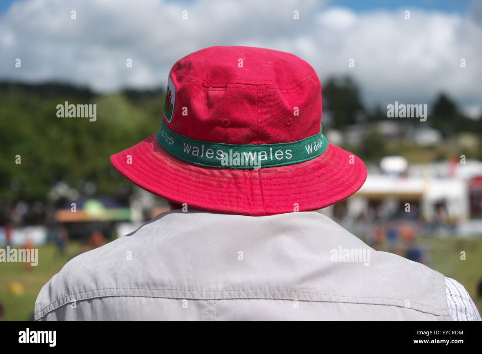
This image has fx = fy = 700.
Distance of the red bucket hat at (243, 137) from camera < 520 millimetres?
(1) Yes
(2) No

2

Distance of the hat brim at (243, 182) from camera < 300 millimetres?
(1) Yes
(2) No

2

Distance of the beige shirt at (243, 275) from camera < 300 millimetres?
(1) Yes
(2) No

2

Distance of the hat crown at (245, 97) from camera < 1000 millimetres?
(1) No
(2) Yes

2

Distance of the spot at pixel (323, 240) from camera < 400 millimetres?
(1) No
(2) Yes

1

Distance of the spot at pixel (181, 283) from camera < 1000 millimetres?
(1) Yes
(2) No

1

